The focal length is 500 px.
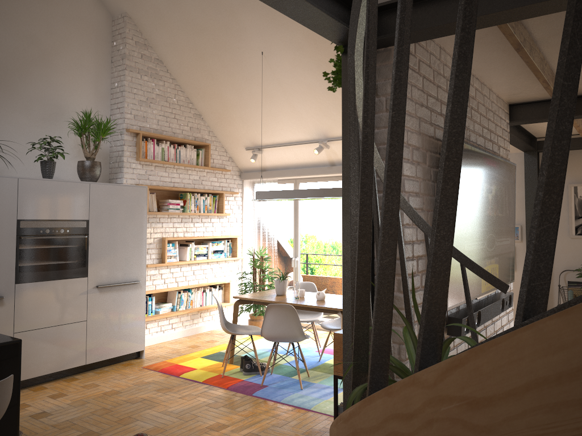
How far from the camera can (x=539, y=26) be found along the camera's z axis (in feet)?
7.78

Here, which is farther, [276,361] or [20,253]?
[276,361]

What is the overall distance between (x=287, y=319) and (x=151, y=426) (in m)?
1.47

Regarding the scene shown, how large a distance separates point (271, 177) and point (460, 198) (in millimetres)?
5323

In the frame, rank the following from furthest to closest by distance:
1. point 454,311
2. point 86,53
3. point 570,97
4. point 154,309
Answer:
point 154,309 > point 86,53 > point 454,311 > point 570,97

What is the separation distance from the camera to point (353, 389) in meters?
1.32

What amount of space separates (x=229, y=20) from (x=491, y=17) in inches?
173

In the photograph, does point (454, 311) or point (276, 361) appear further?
point (276, 361)

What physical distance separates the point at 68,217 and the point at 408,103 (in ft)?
13.3

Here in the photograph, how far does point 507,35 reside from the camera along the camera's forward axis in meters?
2.17

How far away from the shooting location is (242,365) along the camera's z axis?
5245mm

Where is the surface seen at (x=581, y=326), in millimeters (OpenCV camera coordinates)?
(347, 155, 601)

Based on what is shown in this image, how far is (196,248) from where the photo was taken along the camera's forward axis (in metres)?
7.26

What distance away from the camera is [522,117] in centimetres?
391

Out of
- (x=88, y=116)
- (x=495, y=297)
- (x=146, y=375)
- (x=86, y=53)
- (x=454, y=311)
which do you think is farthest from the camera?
(x=86, y=53)

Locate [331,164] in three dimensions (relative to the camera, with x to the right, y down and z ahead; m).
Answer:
(0.57, -0.45, 7.11)

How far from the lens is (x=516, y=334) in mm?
666

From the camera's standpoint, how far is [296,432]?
12.4 ft

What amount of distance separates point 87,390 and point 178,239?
8.18 ft

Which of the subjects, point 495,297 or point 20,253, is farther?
point 20,253

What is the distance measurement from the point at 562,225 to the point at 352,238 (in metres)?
4.82

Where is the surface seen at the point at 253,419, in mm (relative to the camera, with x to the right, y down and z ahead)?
(-302, 1783, 4018)

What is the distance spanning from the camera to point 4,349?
9.54 feet
